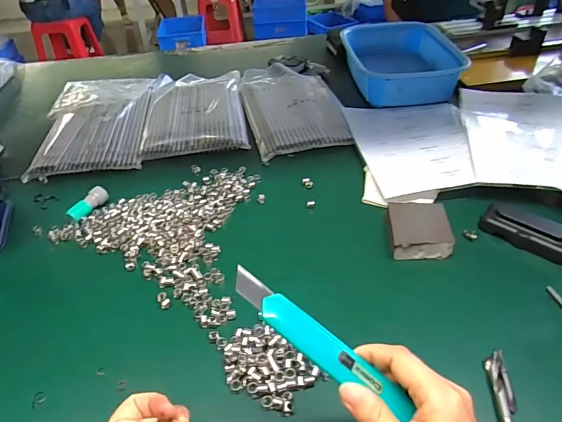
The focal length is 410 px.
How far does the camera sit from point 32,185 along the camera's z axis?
2.182 ft

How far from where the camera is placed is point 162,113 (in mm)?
807

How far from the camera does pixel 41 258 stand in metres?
0.538

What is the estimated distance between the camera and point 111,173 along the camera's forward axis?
0.680 m

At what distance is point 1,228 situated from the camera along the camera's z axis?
57.9 centimetres

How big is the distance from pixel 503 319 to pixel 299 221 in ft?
0.878

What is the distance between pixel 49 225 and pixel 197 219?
216mm

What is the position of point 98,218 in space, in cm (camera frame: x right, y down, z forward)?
(-25.5, 1.1, 57.9)

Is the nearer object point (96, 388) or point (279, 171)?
point (96, 388)

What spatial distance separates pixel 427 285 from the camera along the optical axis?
480 mm

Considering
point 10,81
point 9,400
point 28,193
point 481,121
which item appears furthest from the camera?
point 10,81

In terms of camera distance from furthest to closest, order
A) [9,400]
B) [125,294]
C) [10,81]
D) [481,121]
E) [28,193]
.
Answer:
[10,81] → [481,121] → [28,193] → [125,294] → [9,400]

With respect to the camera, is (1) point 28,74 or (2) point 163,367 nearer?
(2) point 163,367

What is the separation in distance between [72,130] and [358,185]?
53.4 cm

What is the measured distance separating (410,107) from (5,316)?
28.84 inches

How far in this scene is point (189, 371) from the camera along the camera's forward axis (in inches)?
15.85

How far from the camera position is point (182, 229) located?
543mm

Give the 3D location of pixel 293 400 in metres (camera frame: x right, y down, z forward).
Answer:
(0.011, 0.167, 0.364)

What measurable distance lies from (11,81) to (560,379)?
4.172ft

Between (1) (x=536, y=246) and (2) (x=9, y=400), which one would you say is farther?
(1) (x=536, y=246)

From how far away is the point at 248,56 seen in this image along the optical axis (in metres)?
1.101

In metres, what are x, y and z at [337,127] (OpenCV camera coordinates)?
(0.099, -0.147, 0.732)

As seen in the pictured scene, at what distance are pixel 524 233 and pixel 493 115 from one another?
338 millimetres
